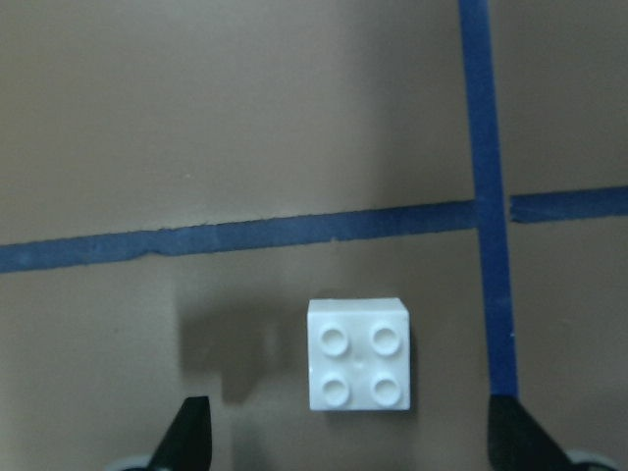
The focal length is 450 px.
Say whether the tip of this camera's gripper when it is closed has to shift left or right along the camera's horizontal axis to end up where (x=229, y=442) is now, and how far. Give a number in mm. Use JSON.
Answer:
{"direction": "left", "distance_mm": 45}

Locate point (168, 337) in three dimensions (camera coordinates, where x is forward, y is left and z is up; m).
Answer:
(0.168, 0.055, -0.037)

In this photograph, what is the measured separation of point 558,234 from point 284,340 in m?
0.11

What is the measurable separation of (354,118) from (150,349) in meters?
0.11

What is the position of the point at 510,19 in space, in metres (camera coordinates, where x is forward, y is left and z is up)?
(0.158, -0.067, 0.076)

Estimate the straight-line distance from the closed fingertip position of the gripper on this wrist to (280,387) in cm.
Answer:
2.7

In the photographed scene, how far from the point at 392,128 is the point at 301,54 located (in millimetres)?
41

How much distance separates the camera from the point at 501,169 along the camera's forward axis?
161 mm

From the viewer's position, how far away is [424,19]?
0.16m

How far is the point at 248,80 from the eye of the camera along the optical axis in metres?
0.16

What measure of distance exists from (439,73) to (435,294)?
7.9 cm

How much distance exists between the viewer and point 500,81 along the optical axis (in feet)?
0.52

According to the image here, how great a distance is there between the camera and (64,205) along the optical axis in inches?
6.50

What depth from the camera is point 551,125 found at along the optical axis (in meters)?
0.16

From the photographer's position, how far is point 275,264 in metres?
0.17

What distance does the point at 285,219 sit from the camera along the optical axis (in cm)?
16.4

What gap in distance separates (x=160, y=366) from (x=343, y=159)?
0.10 m

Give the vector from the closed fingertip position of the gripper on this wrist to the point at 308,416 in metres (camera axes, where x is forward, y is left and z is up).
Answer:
(0.009, 0.015, -0.009)

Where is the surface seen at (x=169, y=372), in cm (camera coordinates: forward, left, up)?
(16.9, 5.5, -5.0)

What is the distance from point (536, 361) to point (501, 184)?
6.6 centimetres

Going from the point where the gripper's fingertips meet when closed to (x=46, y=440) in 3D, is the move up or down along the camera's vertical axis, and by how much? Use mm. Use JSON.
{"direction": "down", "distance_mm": 19}

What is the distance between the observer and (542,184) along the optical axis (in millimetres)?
161
